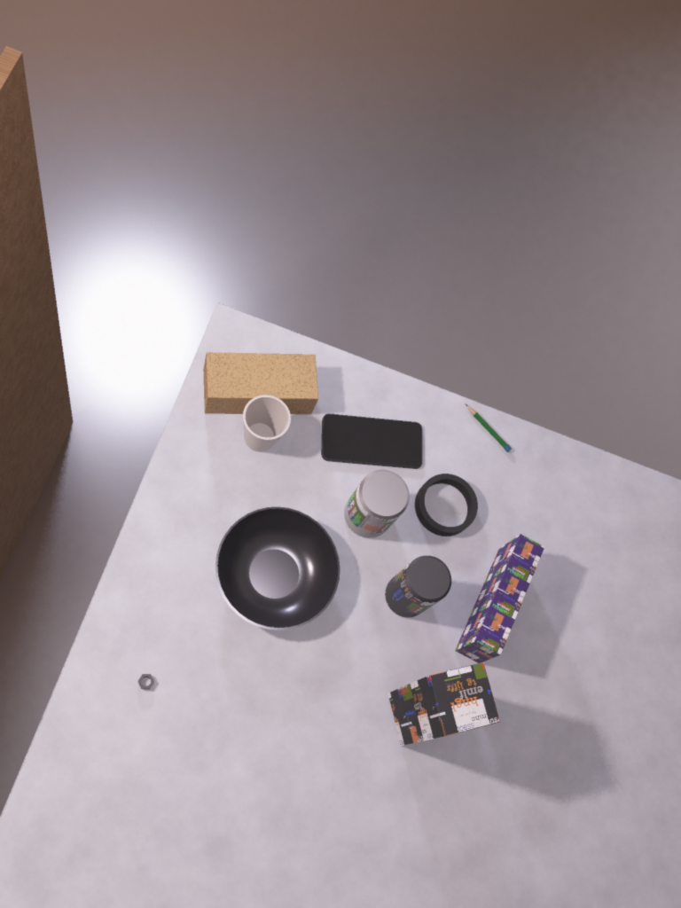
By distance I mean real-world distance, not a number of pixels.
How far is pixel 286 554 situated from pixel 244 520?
0.086 m

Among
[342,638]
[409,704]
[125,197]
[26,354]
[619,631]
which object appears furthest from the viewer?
[125,197]

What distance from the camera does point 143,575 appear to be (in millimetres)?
1371

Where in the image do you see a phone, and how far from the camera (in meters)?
[371, 441], 1.503 meters

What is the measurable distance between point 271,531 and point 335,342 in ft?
3.770

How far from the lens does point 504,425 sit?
157.0 centimetres

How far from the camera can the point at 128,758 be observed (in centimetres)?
128.6

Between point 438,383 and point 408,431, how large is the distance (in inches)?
39.87

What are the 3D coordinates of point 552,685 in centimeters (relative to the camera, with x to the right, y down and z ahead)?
(31.5, 34.3, 143.9)

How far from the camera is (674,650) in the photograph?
1498 millimetres

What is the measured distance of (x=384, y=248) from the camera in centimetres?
261.7

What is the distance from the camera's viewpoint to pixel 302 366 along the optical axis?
1.460 meters

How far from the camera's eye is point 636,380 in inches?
103.94

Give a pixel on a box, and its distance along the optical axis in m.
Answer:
[259,379], 1.438 m

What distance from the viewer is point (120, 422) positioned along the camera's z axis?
2.302 m

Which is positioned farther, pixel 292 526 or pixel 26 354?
pixel 26 354

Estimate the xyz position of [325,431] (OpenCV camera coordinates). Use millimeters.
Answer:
(-22, -35, 1493)

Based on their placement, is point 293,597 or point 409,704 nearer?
point 409,704

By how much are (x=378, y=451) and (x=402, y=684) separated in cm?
35.1
